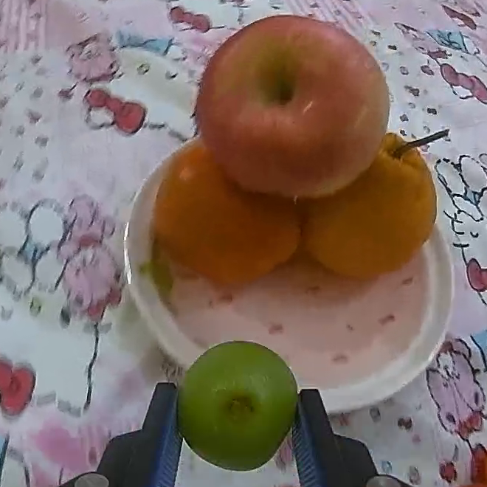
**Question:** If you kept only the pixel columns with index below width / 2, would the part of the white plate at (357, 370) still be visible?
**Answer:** No

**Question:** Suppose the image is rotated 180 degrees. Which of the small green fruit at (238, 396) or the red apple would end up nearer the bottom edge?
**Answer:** The red apple

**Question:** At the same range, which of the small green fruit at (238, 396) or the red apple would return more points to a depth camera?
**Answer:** The red apple

